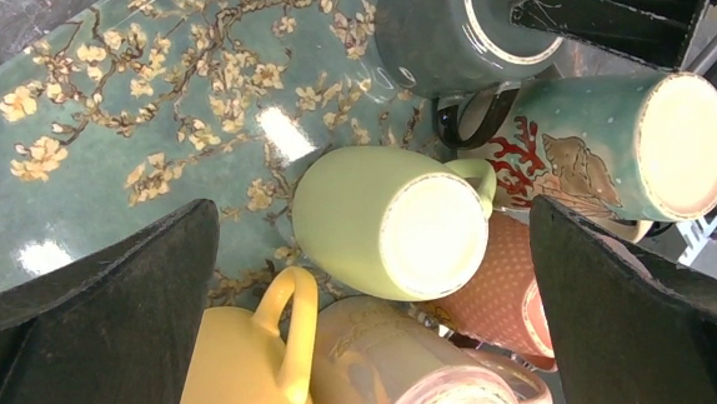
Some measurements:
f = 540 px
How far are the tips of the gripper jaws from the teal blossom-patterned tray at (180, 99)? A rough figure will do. ~0.19 m
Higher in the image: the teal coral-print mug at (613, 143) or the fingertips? the teal coral-print mug at (613, 143)
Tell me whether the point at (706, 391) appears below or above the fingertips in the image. below
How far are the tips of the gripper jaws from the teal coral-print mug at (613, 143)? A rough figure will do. ~0.16 m
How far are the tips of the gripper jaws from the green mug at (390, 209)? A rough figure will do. ~0.09 m
